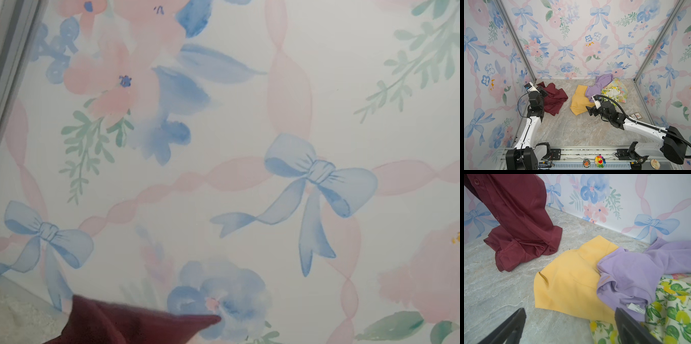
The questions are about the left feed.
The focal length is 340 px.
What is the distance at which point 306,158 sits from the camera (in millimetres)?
473

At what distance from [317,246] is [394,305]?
14.2 centimetres

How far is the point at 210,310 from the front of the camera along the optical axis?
0.516 metres

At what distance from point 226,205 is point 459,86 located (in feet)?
0.935

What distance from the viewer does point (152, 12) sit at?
413mm

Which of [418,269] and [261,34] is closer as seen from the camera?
[261,34]

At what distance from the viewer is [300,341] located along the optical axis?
540 millimetres

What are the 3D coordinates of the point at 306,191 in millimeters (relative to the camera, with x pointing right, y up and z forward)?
(93, -28, 484)

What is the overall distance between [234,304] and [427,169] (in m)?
0.294

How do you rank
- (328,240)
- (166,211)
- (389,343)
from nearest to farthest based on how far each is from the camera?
(166,211) → (328,240) → (389,343)

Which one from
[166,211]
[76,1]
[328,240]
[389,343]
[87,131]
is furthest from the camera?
[389,343]

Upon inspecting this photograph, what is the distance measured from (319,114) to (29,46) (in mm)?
365

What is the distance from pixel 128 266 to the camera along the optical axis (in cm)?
48.7

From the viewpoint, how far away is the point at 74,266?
18.89 inches

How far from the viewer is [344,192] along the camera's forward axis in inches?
19.27

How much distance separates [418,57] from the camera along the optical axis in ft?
1.499

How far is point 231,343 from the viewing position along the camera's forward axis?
1.746 feet

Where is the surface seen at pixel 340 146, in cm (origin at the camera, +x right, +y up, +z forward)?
(12.8, 2.5, 47.4)

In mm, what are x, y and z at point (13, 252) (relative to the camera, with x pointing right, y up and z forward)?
(-339, -118, 466)

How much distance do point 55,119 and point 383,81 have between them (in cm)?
40.2

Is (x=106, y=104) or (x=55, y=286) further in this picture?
(x=55, y=286)

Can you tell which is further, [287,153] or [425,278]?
[425,278]

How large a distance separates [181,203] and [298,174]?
157mm
